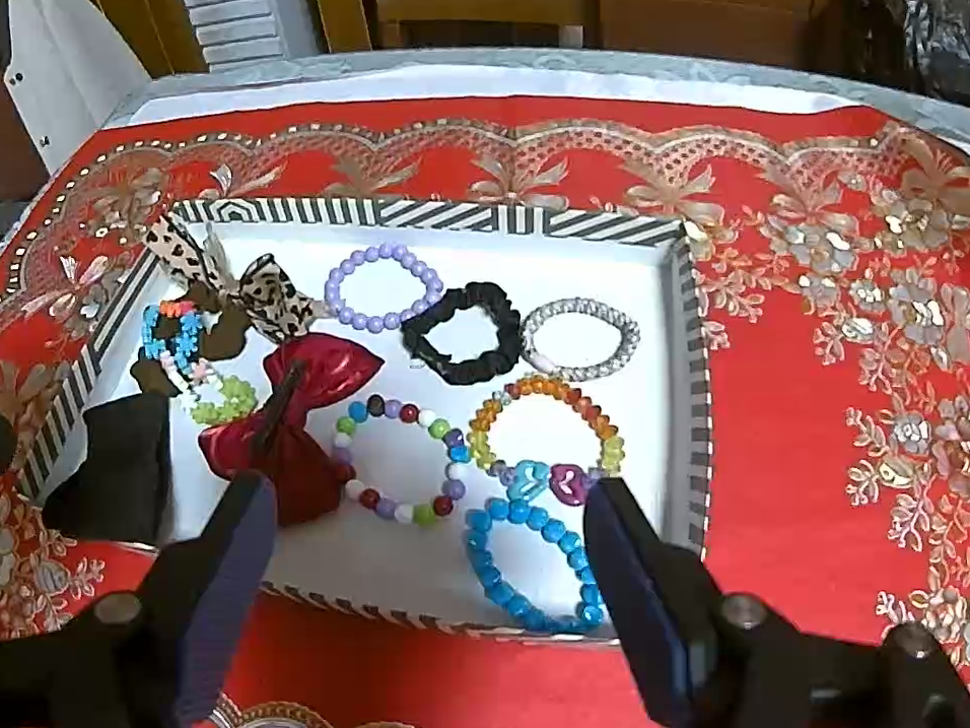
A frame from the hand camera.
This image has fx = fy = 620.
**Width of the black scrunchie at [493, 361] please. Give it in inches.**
2.2

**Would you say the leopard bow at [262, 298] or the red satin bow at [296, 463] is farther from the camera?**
leopard bow

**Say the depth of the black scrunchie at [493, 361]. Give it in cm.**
31.7

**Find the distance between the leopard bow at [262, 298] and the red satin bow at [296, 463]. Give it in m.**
0.099

